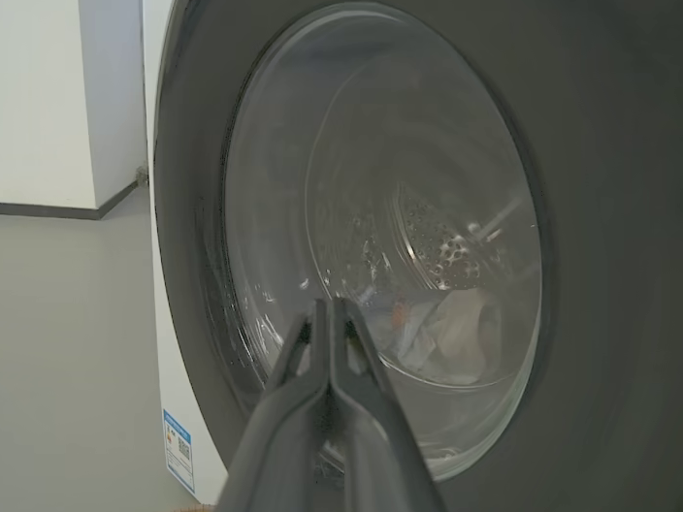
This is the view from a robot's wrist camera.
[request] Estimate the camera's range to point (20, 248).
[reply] 119.0 cm
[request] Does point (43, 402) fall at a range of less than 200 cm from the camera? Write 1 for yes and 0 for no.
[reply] 1
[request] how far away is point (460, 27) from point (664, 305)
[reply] 14.7 cm
